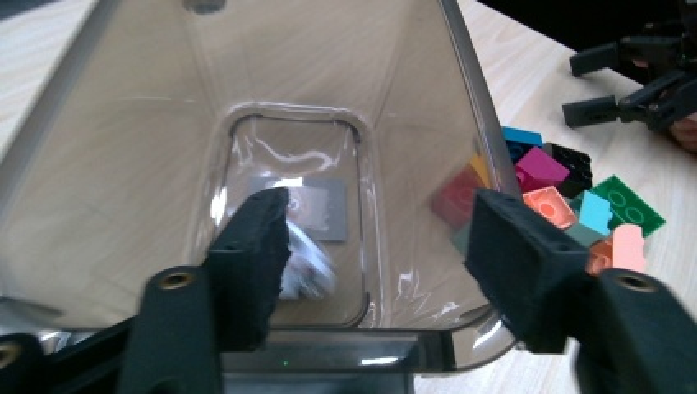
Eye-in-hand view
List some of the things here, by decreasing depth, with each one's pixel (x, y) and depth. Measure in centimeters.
- green toy brick: [627, 206]; 28.2 cm
- blue toy brick: [518, 142]; 27.5 cm
- magenta toy brick: [536, 169]; 26.2 cm
- gray rectangular card: [318, 206]; 26.0 cm
- orange toy brick: [548, 202]; 25.8 cm
- light blue toy brick: [595, 214]; 25.3 cm
- pink toy brick: [628, 242]; 25.0 cm

